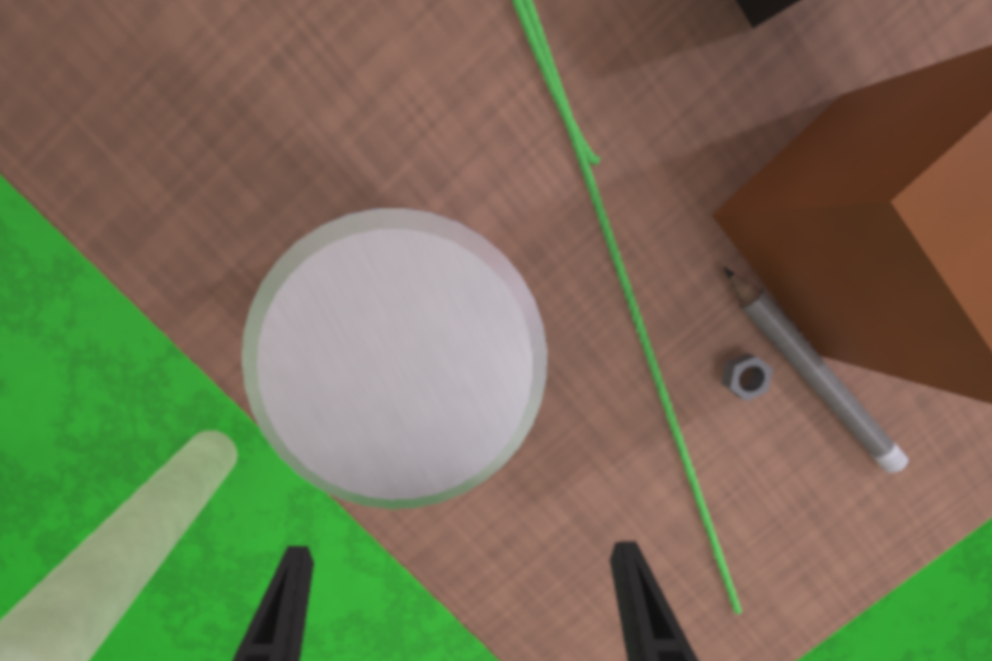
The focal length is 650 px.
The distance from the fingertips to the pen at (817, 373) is 199 millimetres.
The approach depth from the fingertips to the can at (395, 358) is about 31 millimetres.
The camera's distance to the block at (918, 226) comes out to 162 millimetres.
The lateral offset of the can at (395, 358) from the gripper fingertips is 14 millimetres left.
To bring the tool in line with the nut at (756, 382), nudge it right.
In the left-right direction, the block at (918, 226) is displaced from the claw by 114 millimetres right.
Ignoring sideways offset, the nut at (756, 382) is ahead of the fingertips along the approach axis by 119 millimetres.
